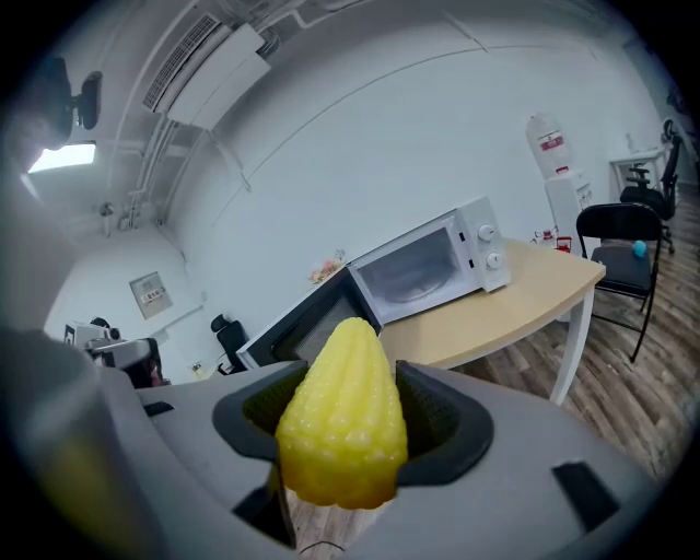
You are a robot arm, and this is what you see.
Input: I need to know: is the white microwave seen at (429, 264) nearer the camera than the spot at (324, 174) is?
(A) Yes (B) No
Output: A
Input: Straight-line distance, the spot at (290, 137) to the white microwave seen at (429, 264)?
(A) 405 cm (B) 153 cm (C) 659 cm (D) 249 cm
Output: B
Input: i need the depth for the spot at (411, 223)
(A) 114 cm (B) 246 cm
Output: A
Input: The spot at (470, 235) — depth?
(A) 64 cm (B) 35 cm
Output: B
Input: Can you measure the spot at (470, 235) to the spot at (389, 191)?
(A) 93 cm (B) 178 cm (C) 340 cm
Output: A
